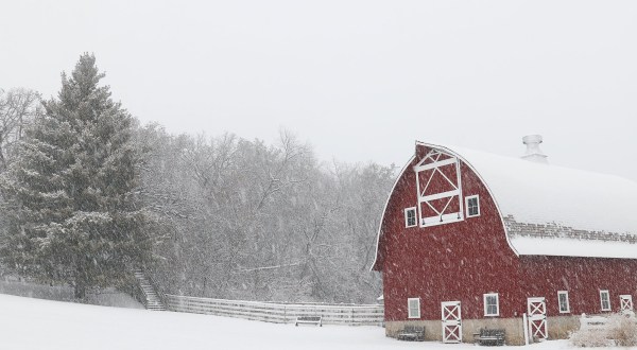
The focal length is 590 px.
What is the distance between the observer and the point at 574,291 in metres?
23.3

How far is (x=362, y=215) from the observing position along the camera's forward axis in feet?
173

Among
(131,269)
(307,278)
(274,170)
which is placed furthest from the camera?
(274,170)

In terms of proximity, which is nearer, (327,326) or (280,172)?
(327,326)

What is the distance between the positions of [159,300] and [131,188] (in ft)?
21.7

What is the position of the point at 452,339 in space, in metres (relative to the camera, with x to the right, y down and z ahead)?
(5.12, 6.29, 22.58)

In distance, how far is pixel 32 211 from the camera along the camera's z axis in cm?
2820

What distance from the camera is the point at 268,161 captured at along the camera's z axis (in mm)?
51094

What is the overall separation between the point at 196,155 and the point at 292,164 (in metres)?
13.9

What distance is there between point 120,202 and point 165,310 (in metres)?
6.61

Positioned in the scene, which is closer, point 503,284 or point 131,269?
point 503,284

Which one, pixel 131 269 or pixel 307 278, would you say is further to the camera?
pixel 307 278

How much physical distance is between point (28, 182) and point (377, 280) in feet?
87.4

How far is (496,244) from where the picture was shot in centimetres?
2181

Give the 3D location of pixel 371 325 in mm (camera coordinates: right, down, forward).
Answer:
(2500, 7146, 28188)

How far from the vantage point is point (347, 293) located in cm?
4422

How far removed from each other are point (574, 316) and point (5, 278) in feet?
94.6

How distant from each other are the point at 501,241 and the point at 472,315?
9.93 ft

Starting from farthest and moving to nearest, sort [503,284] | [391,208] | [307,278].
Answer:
[307,278] → [391,208] → [503,284]

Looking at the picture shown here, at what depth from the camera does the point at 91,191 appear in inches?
1123

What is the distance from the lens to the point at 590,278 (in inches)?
959

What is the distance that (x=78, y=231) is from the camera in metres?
27.5

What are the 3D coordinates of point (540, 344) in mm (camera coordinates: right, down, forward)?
(7542, 5742, 20094)
